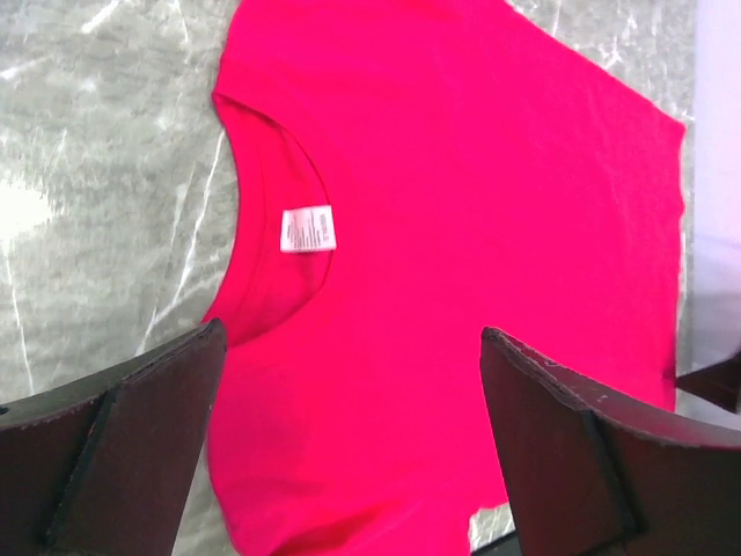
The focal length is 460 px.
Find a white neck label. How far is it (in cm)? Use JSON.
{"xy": [307, 231], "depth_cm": 28.9}
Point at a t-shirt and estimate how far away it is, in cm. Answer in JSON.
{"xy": [490, 184], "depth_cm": 39.9}
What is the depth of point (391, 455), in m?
0.331
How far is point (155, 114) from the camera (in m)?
0.242
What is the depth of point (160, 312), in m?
0.245
